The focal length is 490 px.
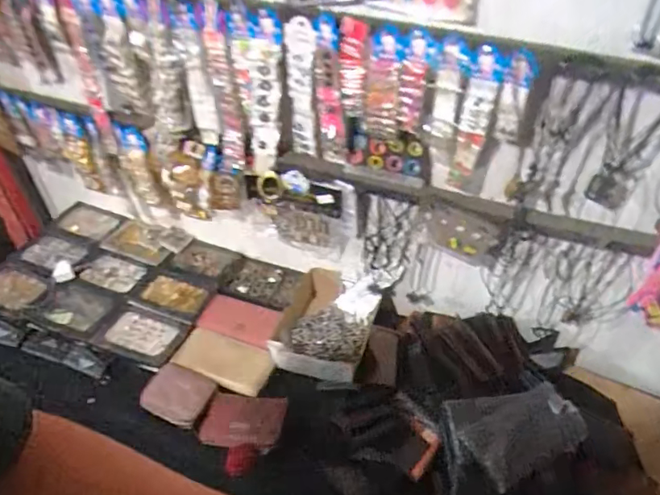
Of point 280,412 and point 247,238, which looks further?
point 247,238

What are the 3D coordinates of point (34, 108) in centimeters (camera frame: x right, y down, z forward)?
(-65.7, -31.0, 114.4)

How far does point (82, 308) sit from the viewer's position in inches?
44.00

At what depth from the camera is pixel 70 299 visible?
113.5 cm

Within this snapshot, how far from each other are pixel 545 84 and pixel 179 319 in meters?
0.851

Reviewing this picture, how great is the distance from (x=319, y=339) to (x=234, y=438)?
0.256m

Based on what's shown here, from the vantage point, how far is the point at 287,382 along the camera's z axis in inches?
38.64

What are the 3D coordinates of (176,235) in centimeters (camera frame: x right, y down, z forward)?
(-37.8, -2.9, 124.8)

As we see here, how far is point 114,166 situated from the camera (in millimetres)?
1108

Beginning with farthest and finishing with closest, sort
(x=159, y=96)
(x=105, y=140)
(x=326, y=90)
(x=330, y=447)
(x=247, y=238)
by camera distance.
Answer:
(x=247, y=238) > (x=105, y=140) > (x=159, y=96) > (x=330, y=447) > (x=326, y=90)

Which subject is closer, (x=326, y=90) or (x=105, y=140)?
(x=326, y=90)

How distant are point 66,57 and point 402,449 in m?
0.968

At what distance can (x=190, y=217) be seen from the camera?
48.45 inches

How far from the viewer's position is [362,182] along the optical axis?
2.970 feet

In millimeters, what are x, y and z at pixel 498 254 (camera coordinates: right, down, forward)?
(315, 13, 890)

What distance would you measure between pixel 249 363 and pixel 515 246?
1.893 feet

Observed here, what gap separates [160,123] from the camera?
97.5 centimetres

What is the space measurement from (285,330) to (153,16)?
630 millimetres

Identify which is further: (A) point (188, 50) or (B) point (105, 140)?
(B) point (105, 140)

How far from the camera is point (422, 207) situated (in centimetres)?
84.5

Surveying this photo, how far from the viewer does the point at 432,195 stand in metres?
0.872

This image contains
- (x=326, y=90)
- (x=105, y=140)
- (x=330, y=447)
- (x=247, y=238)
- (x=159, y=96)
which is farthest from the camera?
(x=247, y=238)

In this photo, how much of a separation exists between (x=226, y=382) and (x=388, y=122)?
1.958ft
